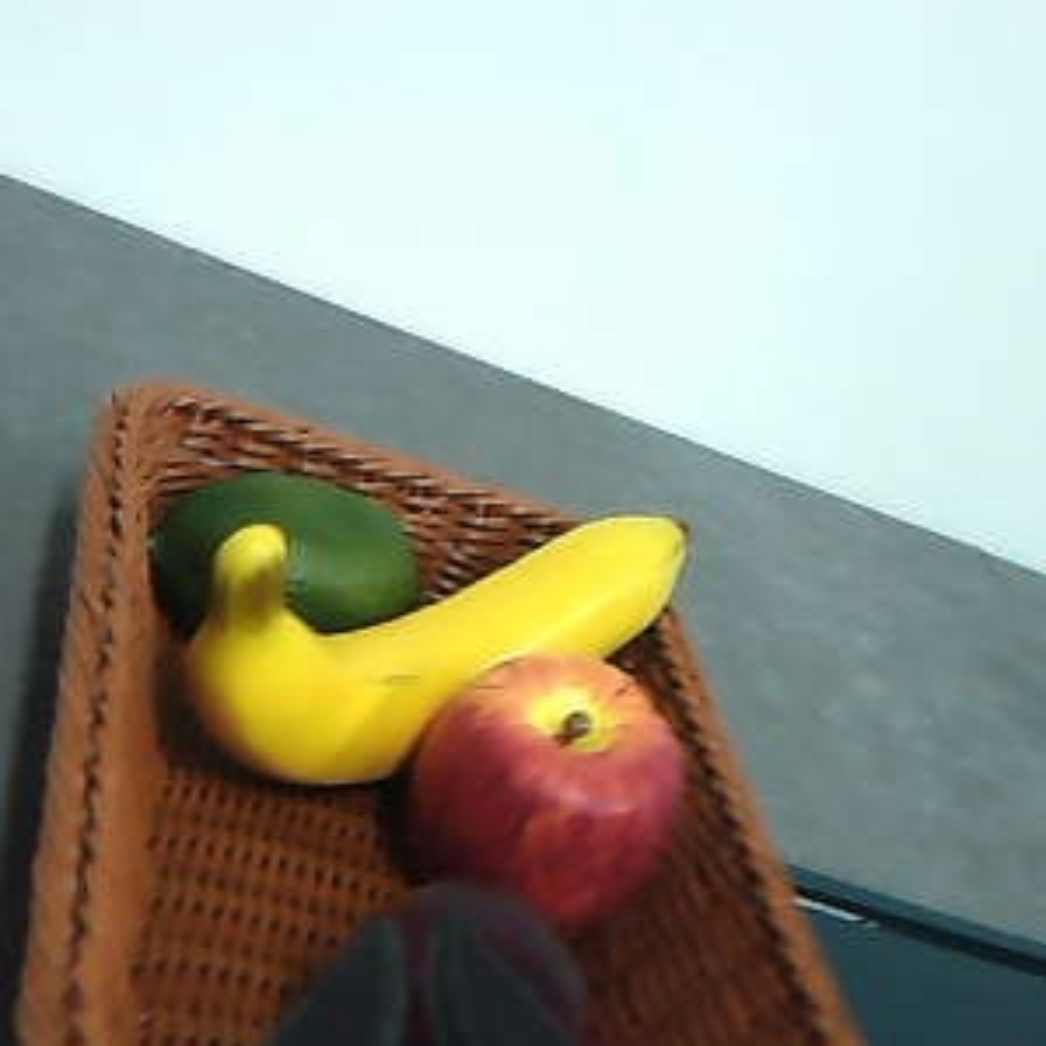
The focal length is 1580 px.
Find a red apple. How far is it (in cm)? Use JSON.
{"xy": [550, 781], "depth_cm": 38.8}
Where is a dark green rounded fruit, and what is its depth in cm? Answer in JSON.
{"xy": [313, 543], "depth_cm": 45.9}
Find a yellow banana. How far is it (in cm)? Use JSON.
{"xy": [428, 662], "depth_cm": 43.9}
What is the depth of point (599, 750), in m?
0.401
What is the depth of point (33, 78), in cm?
69.2
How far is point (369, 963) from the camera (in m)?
0.113
